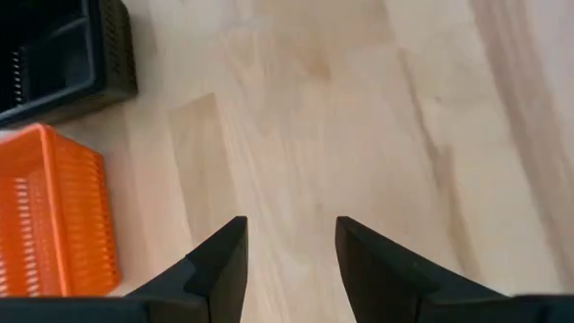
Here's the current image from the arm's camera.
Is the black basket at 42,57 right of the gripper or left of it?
Left
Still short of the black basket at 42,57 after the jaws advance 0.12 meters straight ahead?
Yes
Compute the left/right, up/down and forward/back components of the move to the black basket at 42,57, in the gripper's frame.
Left 0.232 meters / up 0.063 meters / forward 0.239 meters
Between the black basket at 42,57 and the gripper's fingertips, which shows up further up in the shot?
The black basket at 42,57
